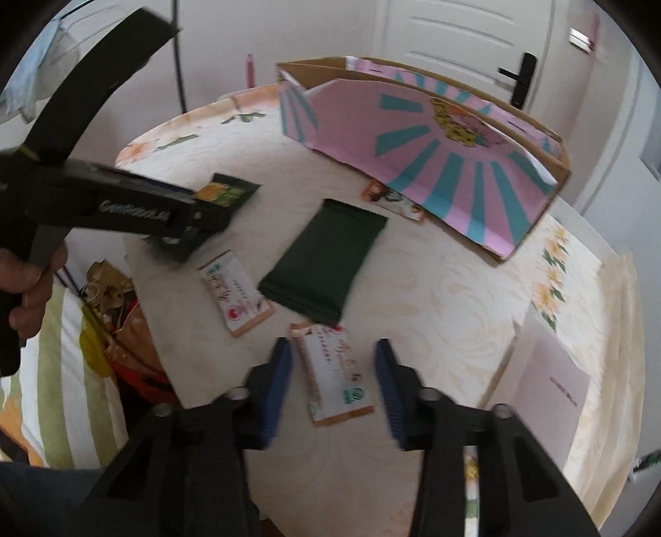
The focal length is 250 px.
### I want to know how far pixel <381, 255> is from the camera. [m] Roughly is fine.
~0.17 meters

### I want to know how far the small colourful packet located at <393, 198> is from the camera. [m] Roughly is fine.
~0.20 meters

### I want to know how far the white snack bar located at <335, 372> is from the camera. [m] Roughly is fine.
~0.12 meters

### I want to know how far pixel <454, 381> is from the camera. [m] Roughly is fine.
~0.12 meters

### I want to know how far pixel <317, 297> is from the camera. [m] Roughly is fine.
~0.14 meters

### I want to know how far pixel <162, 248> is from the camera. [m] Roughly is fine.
~0.15 meters

